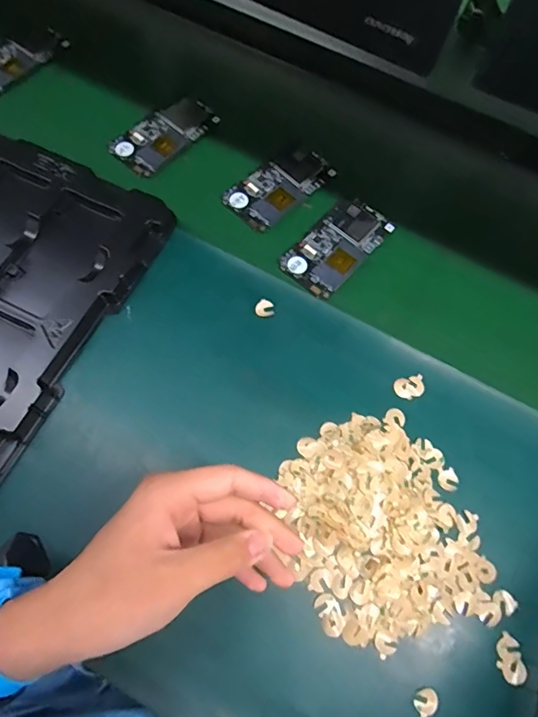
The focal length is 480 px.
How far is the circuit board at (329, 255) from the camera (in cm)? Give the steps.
Edges: (372, 208), (299, 284)
Real size ≈ 11.1 cm
Size in the image = √((372 - 299)² + (284 - 208)²) = 105 px
Depth = focal length · real size / size in the image = 480 · 11.1 / 105 = 50.7 cm
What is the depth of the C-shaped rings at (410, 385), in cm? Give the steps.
Edges: (393, 391), (424, 385)
Real size ≈ 2.9 cm
Size in the image = √((424 - 393)² + (391 - 385)²) = 32 px
Depth = focal length · real size / size in the image = 480 · 2.9 / 32 = 43.5 cm
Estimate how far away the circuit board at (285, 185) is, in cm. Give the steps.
Edges: (238, 216), (317, 153)
Real size ≈ 11.2 cm
Size in the image = √((317 - 238)² + (216 - 153)²) = 101 px
Depth = focal length · real size / size in the image = 480 · 11.2 / 101 = 53.2 cm
